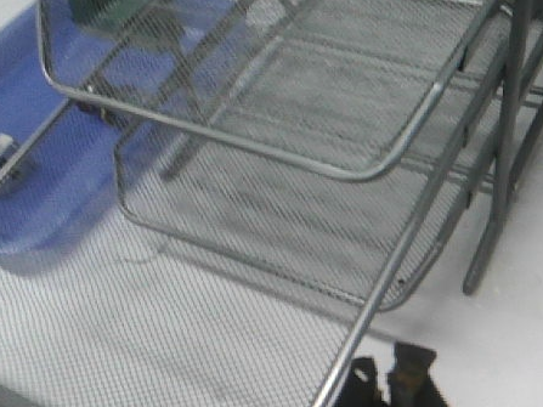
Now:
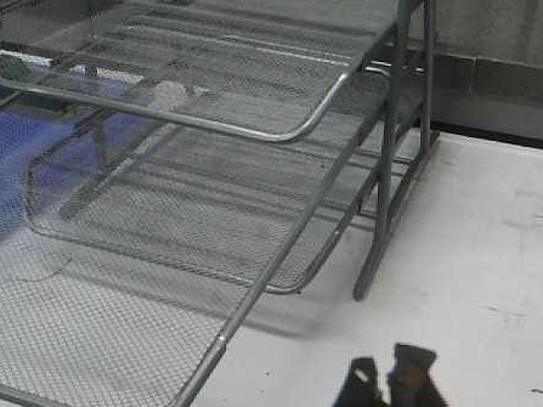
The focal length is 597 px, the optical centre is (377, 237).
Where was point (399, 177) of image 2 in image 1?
[533, 110]
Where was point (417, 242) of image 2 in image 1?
out of view
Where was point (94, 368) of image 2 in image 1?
[197, 372]
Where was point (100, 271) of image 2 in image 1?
[201, 248]
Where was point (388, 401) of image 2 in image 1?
on the gripper
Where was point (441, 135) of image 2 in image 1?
out of view
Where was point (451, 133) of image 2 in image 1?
out of view
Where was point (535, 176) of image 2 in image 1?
out of view
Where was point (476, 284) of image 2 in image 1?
out of view
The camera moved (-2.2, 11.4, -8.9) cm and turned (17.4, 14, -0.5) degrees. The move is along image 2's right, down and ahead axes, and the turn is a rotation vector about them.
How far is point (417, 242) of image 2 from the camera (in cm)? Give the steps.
Match in image 1: out of view, so can't triangulate
Estimated depth ~ 54.2 cm
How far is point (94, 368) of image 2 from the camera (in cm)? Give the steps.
Match in image 1: (197, 372)
Lens distortion: small
With the camera's turn undone = (197, 372) rotated by (-17.4, -14, 0.5) degrees = (-22, 614)
Parallax in y = 614 - 368 = 246 px
Pixels from centre = 614 - 237 = 377 px
Depth = (focal length * move down - pixels from centre * move ahead) / parallax = (597 * 11.4 - 377 * (-8.9)) / 246 = (6805.8 - (-3355.3)) / 246 = 10161.1 / 246 = 41.3 cm
